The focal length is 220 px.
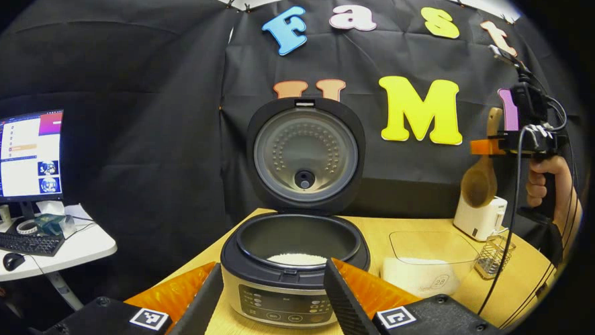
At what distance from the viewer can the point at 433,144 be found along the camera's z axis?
0.685 metres

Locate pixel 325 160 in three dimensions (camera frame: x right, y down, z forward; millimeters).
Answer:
(50, -15, 379)

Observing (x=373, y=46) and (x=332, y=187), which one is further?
(x=373, y=46)

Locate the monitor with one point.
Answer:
(20, 154)

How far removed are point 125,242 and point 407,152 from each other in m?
1.203

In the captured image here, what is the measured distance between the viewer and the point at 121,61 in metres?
0.494

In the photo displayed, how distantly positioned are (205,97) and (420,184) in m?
1.009

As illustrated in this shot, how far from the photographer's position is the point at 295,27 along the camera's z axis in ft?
2.700

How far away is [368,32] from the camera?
713 mm

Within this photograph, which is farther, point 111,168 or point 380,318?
point 111,168

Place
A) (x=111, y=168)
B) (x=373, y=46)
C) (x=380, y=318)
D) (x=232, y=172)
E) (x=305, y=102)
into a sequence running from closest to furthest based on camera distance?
(x=380, y=318) < (x=305, y=102) < (x=111, y=168) < (x=373, y=46) < (x=232, y=172)

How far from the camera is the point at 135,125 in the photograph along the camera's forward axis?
0.635m

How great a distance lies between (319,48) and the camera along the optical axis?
80.9 cm

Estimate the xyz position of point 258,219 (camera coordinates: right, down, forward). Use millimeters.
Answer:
(-66, 101, 350)

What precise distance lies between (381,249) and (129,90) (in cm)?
105.3

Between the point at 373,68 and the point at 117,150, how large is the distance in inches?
41.79

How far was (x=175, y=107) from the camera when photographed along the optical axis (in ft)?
2.496

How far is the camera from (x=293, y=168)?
1.285 feet
